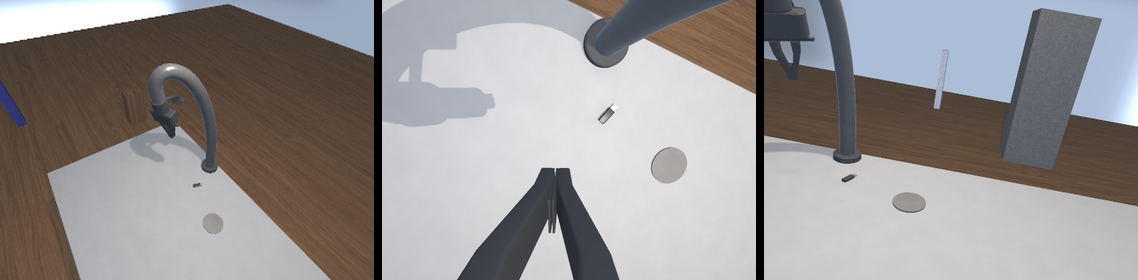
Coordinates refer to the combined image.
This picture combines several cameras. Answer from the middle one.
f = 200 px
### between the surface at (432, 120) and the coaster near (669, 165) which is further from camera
Looks like the coaster near (669, 165).

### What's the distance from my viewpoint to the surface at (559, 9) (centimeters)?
Depth: 38.0 centimeters.

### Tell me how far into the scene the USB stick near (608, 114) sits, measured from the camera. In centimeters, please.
42.5 centimeters from the camera.

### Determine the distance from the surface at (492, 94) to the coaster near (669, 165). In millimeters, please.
Best guess: 433 millimeters.

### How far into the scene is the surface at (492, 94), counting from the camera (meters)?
It's 0.395 meters away.

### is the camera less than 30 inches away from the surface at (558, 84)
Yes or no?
Yes

